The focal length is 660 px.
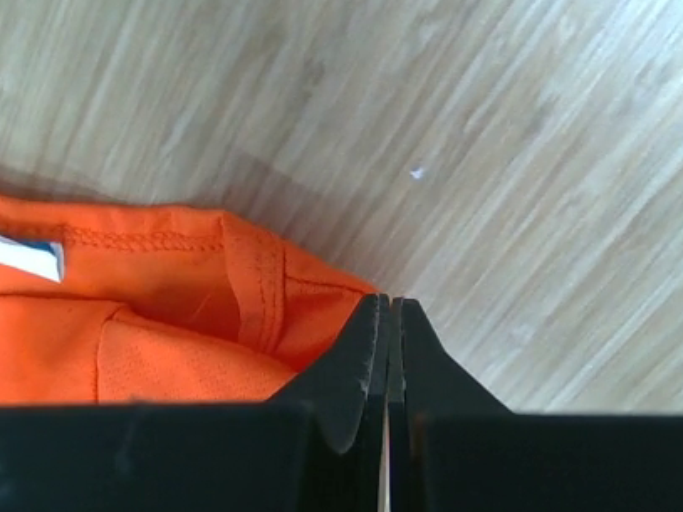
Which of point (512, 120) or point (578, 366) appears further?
point (578, 366)

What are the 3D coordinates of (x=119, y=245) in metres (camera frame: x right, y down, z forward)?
(-0.060, -0.003, 0.185)

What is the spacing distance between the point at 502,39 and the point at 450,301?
0.071 m

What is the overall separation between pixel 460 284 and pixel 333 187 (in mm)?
44

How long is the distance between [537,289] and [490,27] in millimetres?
70

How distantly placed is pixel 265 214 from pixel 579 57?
8.9 cm

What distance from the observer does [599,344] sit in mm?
180

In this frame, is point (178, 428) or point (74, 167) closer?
point (178, 428)

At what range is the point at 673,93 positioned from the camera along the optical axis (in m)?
0.148

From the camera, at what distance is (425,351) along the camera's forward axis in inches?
4.30

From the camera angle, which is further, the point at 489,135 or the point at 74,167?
the point at 74,167

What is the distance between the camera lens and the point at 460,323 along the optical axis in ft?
0.602

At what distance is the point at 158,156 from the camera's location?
6.93 inches

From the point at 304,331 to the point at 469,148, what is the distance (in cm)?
6.6

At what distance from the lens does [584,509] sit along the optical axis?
0.031 metres

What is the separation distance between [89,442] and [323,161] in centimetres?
13.8

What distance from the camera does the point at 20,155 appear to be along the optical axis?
7.18 inches

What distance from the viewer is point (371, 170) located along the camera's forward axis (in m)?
0.168

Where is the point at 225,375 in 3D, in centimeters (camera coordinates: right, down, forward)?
(-3.0, 3.2, 17.9)

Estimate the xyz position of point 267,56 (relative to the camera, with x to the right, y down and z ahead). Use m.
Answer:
(-0.018, -0.048, 0.160)

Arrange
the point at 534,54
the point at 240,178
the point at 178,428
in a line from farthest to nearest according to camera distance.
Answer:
the point at 240,178 > the point at 534,54 > the point at 178,428

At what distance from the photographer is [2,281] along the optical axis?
0.196 metres

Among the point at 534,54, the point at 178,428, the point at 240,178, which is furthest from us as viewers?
the point at 240,178
